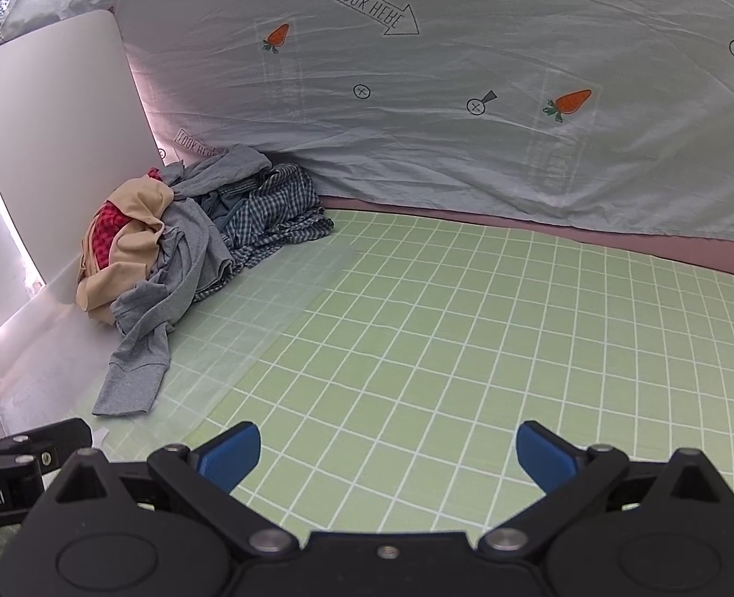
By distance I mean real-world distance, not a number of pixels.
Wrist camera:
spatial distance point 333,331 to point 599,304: 13 in.
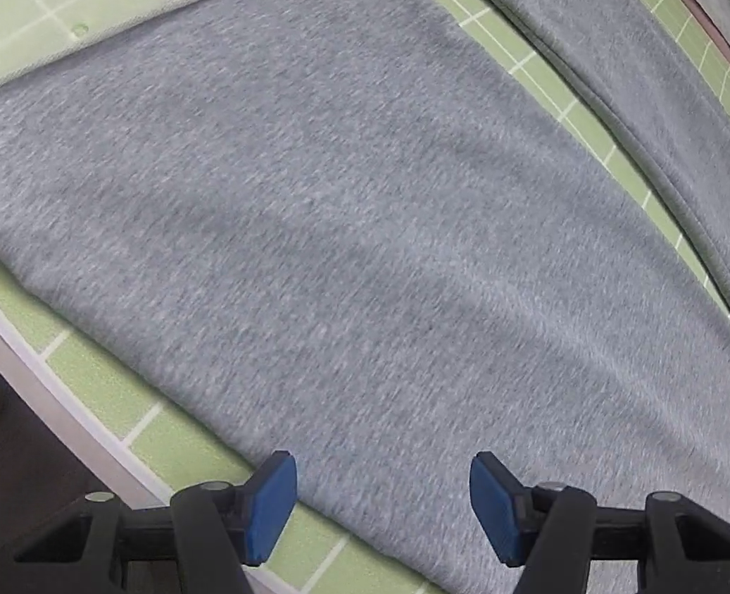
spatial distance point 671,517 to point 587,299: 7 in.
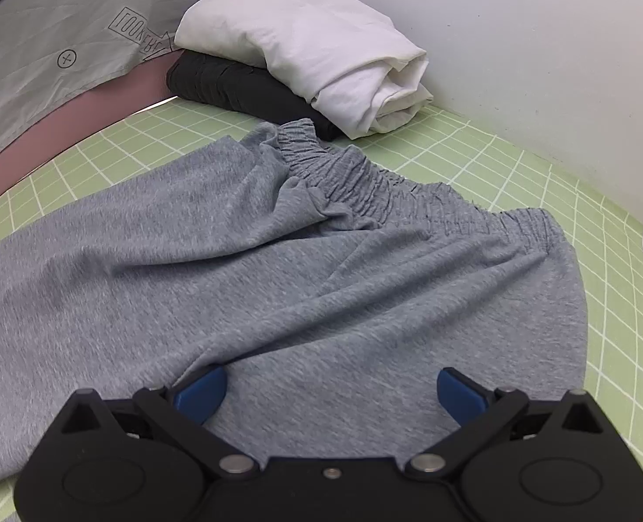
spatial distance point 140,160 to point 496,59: 19 in.
